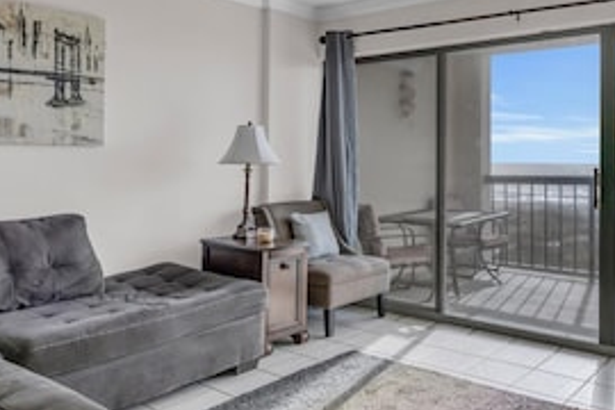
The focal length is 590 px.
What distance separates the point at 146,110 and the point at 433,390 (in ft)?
8.21

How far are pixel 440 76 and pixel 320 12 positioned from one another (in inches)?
50.4

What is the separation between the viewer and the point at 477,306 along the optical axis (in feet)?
14.5

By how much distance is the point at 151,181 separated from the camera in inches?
164

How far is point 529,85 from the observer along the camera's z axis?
13.0 feet

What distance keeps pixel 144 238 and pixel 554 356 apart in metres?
2.73

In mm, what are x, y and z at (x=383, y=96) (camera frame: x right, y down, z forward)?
(678, -921, 4899)

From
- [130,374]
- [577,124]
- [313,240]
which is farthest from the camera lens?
[313,240]

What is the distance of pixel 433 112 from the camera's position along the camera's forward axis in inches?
176

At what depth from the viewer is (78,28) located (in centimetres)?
370

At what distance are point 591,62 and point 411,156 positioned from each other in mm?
1636

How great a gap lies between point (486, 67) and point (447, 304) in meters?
1.82

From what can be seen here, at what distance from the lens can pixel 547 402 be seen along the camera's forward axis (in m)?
2.92

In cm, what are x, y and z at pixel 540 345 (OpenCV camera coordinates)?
(156, 92, 379)

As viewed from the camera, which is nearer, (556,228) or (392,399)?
(392,399)

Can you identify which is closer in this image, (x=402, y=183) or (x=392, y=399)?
(x=392, y=399)

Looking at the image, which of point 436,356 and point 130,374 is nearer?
point 130,374

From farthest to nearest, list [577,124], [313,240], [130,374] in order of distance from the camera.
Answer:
1. [313,240]
2. [577,124]
3. [130,374]

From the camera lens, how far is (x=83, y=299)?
3390 mm

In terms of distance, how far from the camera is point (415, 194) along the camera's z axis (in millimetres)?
4712

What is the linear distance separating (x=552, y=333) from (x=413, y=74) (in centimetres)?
223

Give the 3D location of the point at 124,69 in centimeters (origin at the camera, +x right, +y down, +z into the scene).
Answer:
(-110, -87, 395)

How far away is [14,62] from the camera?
351cm
